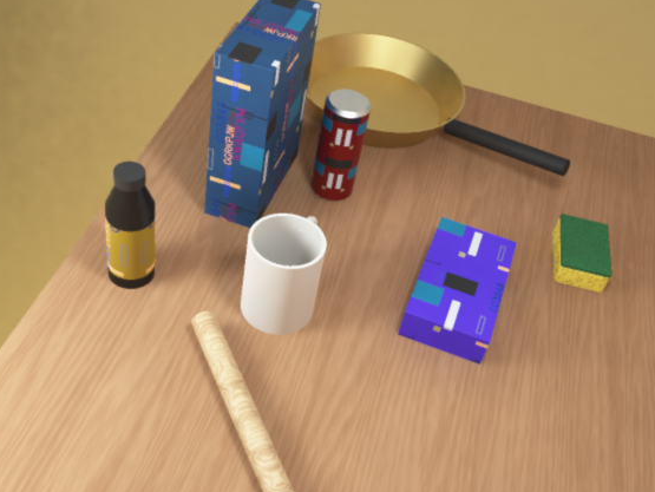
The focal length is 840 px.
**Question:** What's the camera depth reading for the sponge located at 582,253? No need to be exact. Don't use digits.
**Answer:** Ninety-nine centimetres.

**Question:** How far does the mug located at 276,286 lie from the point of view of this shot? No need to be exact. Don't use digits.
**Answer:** Eighty-three centimetres.

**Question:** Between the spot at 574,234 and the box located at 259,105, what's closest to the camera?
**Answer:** The box located at 259,105.

